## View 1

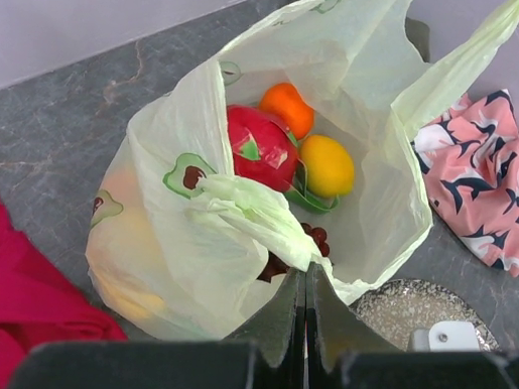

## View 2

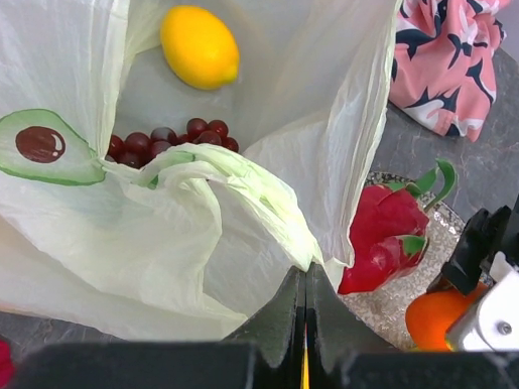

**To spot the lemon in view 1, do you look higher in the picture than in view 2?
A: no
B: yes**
A: no

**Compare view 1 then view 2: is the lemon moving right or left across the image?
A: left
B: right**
A: left

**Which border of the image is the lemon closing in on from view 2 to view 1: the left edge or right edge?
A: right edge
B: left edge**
A: right edge

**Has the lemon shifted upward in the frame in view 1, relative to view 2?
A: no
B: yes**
A: no

